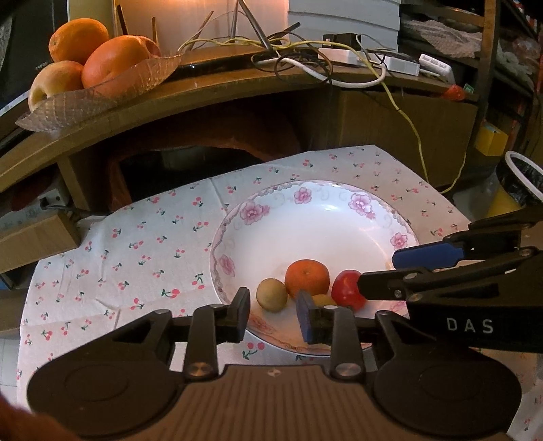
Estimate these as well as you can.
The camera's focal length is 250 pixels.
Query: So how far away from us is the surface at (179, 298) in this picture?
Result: Maybe 214 millimetres.
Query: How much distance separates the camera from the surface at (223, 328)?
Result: The surface at (223, 328) sits about 105 millimetres away.
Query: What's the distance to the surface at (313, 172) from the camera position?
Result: Depth: 334 millimetres.
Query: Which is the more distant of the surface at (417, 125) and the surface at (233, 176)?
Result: The surface at (417, 125) is the more distant one.
